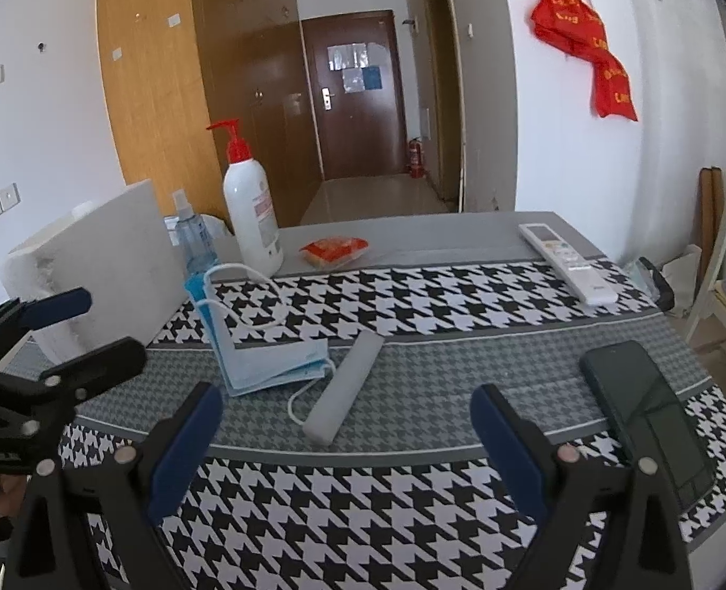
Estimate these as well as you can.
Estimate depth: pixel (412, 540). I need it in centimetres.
Approximately 14 cm.
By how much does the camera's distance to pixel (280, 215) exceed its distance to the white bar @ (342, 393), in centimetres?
Approximately 191 cm.
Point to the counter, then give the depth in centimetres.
(398, 517), 15 cm
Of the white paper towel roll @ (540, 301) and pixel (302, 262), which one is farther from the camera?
Not visible.
